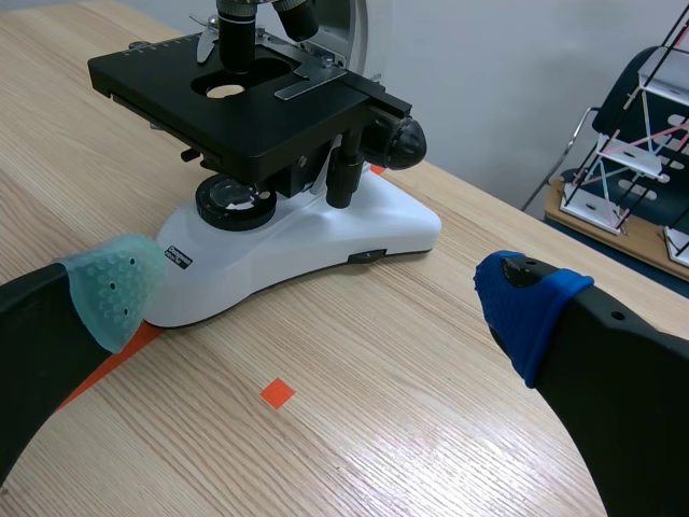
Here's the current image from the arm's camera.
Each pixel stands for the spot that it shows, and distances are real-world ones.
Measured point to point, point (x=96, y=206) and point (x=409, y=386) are 349 mm apart.
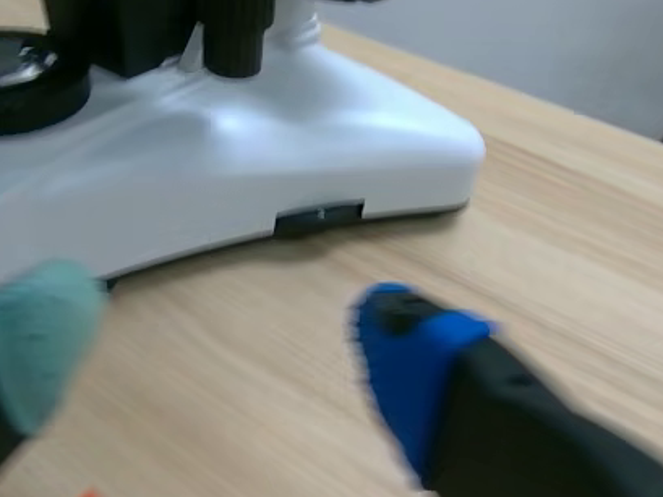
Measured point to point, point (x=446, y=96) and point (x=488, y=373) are 356 mm apart.
